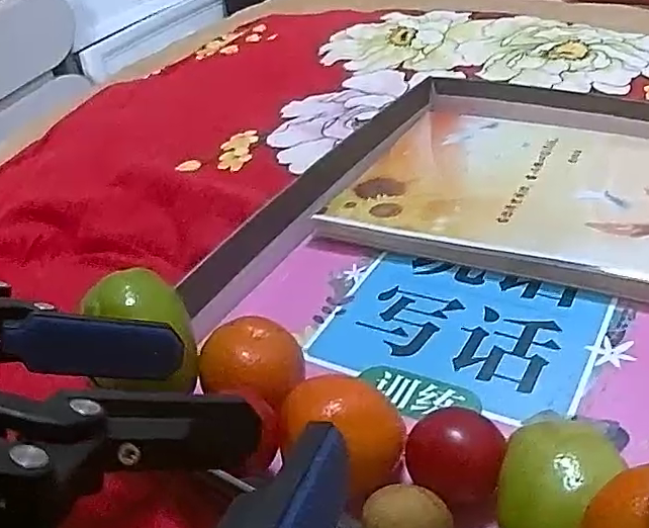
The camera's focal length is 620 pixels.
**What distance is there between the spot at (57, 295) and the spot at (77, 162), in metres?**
about 0.158 metres

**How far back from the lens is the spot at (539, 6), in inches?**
about 24.6 inches

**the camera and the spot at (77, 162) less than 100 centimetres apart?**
yep

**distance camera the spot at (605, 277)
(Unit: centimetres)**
about 24.1 centimetres

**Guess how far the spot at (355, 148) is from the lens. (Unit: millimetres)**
about 353 millimetres

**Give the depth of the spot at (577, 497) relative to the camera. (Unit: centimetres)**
about 13.9 centimetres

